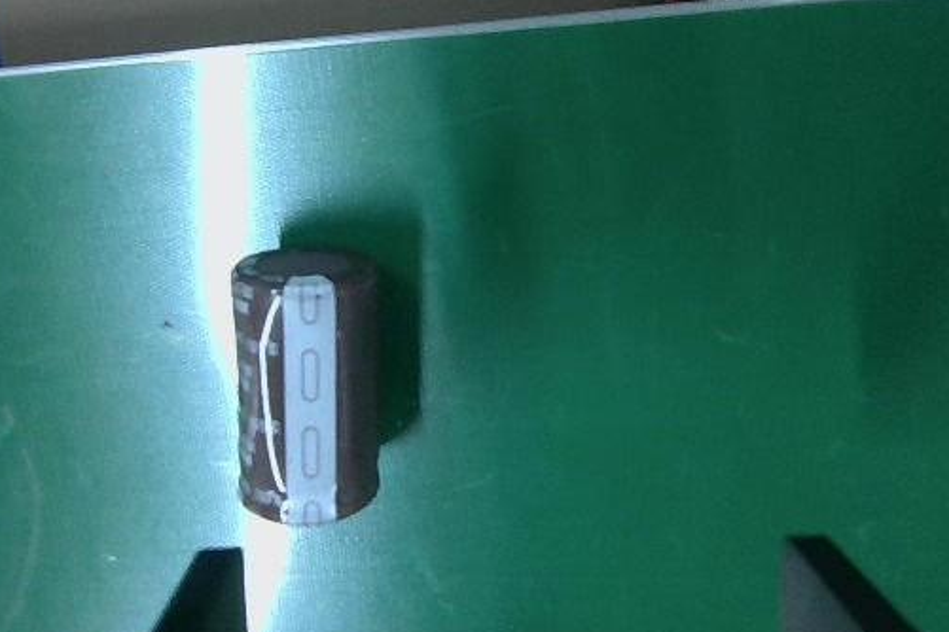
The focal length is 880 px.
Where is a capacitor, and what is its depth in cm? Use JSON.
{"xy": [305, 301], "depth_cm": 16.8}
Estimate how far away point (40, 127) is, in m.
0.19
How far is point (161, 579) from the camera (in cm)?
21.5
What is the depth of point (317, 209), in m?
0.19
